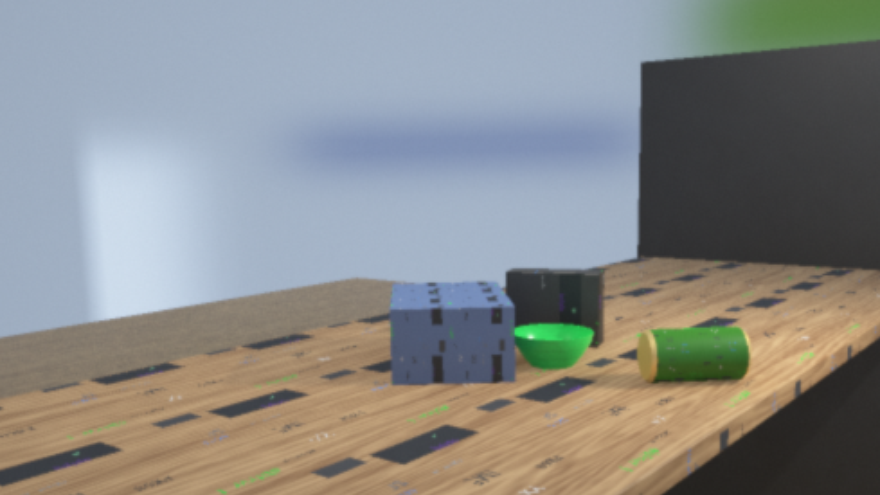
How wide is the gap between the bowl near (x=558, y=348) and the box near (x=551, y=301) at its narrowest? 2.5 in.
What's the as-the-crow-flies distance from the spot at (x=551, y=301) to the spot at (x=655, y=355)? 10.7 in.
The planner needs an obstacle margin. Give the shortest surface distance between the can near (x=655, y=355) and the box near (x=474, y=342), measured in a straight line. 6.1 in.
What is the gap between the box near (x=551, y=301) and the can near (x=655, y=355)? 6.6 in.
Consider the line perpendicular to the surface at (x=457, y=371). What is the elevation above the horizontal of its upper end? 0°.
